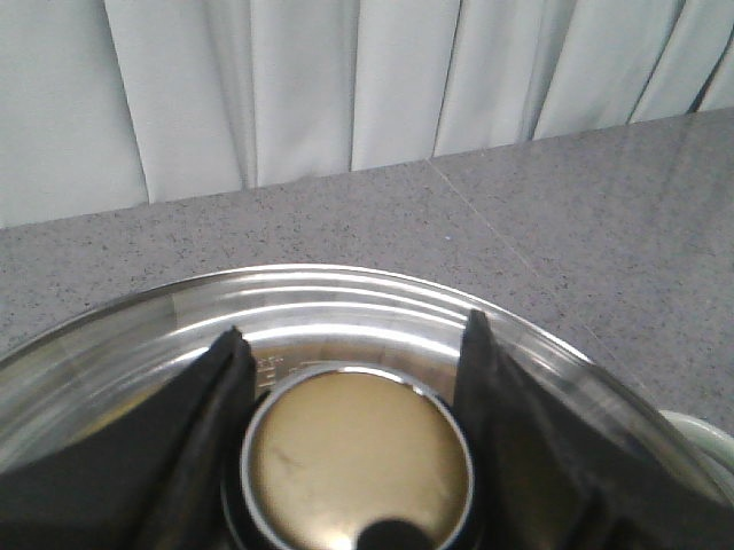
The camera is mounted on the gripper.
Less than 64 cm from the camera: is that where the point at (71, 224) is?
Yes
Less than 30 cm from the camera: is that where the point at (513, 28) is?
No
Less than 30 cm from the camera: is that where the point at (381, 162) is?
No
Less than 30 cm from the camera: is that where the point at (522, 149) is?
No
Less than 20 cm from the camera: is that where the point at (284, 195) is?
No
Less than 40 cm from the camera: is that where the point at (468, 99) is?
No
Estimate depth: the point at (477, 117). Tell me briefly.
58.4 cm, roughly.
